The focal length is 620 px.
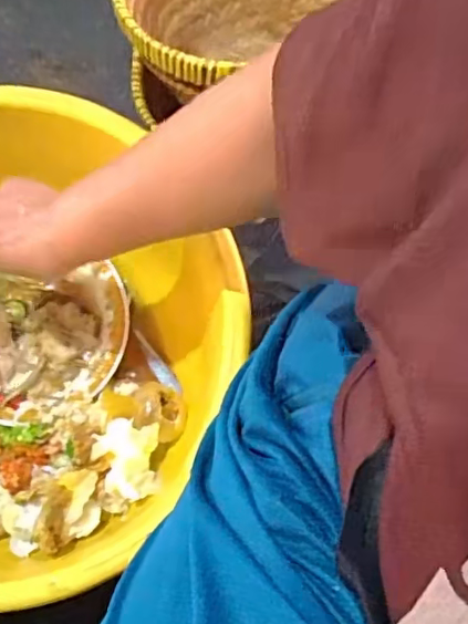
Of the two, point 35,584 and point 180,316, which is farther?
point 180,316

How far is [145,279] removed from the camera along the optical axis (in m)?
0.66

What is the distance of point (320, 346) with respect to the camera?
0.36 metres

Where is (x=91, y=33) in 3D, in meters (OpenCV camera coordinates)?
(-0.182, -0.334, 0.831)

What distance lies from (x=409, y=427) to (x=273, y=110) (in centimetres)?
21.5

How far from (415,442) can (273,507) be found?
4.54 inches

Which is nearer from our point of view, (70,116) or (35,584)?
(35,584)

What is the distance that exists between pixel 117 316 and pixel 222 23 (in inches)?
11.25

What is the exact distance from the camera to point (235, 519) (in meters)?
0.30

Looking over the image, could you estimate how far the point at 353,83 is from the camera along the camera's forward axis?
0.855 ft

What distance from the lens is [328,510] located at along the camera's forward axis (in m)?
0.30

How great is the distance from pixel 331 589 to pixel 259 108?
0.846ft

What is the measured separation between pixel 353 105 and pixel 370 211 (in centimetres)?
4.1

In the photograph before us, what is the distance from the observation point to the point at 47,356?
0.63 meters

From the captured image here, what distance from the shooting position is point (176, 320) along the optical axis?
653mm

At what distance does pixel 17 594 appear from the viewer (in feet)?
1.36

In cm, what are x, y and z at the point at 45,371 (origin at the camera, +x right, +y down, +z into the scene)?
(-19.6, 6.3, 62.9)

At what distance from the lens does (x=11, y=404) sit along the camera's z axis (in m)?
0.61

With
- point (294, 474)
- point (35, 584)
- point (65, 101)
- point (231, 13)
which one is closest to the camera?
point (294, 474)

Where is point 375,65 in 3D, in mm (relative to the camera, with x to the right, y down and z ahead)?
(47, -82, 245)

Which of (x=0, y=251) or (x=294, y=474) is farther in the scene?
(x=0, y=251)

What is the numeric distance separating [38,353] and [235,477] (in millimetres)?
374

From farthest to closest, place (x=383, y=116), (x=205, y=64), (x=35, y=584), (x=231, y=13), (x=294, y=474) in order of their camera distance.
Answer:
(x=231, y=13) → (x=205, y=64) → (x=35, y=584) → (x=294, y=474) → (x=383, y=116)
